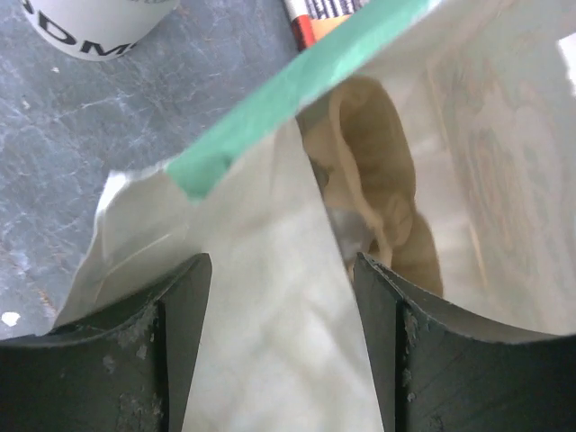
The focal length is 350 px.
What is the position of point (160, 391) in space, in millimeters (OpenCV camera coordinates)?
(-33, 47, 93)

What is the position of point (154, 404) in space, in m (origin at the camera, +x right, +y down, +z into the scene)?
(-0.034, 0.048, 0.088)

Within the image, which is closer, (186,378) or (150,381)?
(150,381)

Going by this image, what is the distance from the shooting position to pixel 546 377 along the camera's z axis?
1.79 inches

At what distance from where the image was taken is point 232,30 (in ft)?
0.886

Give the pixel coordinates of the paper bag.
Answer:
(271,360)

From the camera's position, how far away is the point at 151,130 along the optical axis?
0.227 meters

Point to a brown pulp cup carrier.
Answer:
(378, 171)

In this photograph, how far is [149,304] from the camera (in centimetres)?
9.3

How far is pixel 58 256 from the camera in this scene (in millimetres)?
192

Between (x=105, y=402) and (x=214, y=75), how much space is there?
239 millimetres

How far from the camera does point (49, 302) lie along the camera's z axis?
188mm

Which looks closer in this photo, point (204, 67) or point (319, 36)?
point (204, 67)

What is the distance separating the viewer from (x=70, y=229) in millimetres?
196

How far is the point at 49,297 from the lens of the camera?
0.188m

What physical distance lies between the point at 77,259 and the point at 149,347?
0.140m

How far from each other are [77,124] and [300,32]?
0.196 meters

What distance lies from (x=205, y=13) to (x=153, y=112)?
0.296ft
